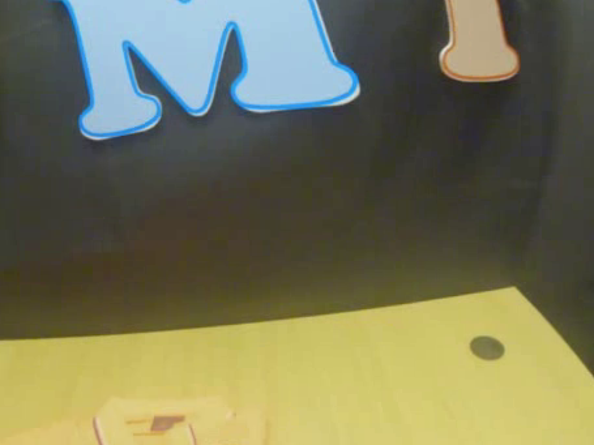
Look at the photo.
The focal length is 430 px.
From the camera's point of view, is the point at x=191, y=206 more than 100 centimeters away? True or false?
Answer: false
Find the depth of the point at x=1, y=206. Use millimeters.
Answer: That's 534 millimeters.
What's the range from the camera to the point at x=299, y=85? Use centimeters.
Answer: It's about 54.0 centimeters away.
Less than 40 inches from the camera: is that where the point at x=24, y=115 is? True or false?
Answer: true
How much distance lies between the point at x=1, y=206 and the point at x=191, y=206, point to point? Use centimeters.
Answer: About 30.5 centimeters, straight-line.
